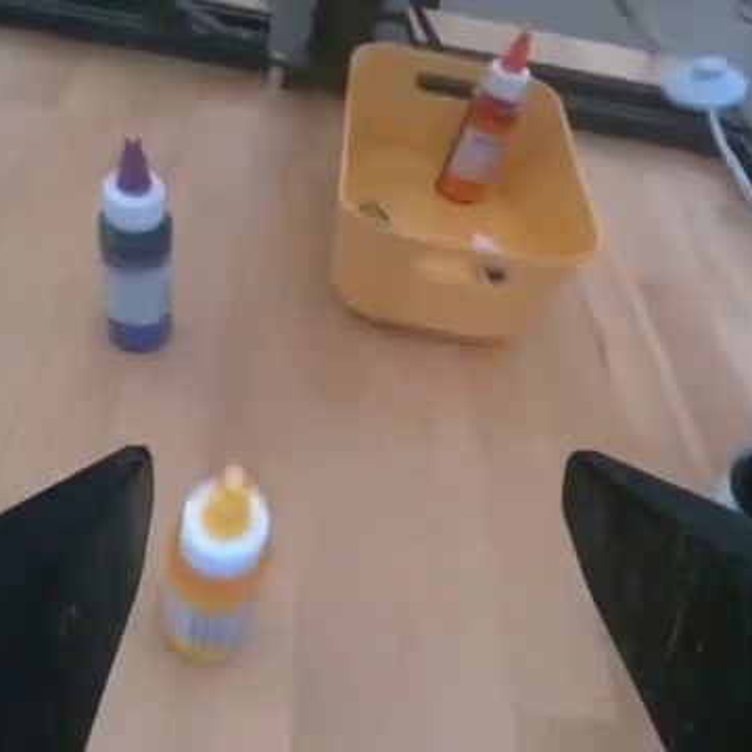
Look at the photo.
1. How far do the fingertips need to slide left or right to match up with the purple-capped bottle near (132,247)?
8.2 cm left.
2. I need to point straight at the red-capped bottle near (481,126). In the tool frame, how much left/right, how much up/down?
11.1 cm right, 5.1 cm up.
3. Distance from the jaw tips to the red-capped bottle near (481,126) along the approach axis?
36.4 cm.
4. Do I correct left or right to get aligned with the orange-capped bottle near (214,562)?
Left.
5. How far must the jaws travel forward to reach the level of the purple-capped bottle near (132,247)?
21.1 cm.
